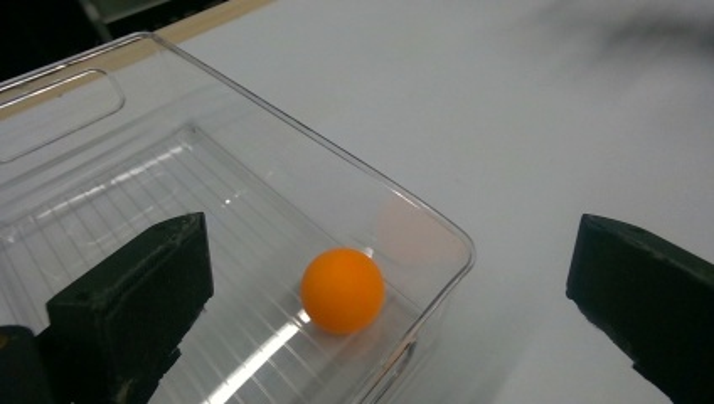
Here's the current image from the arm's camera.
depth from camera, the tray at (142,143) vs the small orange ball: farther
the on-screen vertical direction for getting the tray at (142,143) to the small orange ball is down
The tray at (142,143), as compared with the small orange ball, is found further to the left in the image.
